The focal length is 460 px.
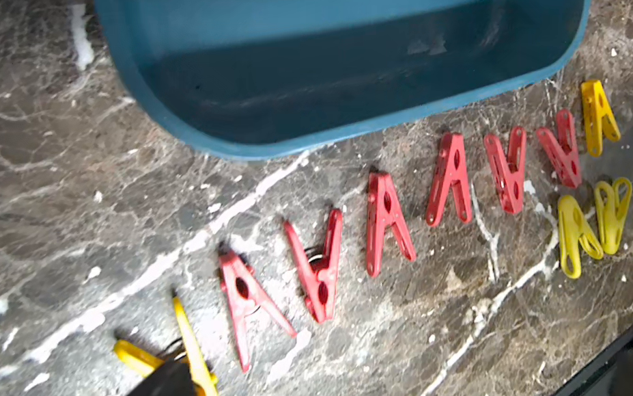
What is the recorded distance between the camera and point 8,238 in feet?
0.714

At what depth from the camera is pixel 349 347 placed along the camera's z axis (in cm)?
28.7

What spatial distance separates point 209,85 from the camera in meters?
0.228

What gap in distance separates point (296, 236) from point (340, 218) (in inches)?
1.03

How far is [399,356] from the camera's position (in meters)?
0.302

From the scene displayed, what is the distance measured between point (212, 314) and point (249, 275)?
28 millimetres

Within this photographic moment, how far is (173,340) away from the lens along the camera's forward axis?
0.250 meters

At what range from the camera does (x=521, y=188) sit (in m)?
0.304

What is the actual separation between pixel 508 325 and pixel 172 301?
0.755 ft

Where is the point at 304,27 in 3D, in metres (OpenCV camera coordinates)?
(-0.006, -0.085, 0.239)

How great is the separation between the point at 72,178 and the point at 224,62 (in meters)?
0.079

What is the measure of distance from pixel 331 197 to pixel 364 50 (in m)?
0.080

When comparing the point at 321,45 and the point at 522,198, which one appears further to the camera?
the point at 522,198

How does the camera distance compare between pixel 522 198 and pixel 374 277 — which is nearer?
pixel 374 277

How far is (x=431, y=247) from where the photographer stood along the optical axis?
29.8cm

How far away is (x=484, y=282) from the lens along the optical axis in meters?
0.320

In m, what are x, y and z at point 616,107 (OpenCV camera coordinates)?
(0.254, -0.070, 0.348)

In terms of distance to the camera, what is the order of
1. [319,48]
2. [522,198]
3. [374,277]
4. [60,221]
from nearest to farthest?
[60,221]
[319,48]
[374,277]
[522,198]

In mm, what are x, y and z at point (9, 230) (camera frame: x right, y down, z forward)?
(-122, 9, 217)

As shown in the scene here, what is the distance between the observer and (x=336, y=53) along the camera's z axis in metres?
0.247

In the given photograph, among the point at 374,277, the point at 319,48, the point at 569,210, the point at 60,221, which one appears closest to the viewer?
the point at 60,221

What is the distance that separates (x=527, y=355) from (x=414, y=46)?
0.773 feet

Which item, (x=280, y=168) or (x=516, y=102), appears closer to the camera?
(x=280, y=168)
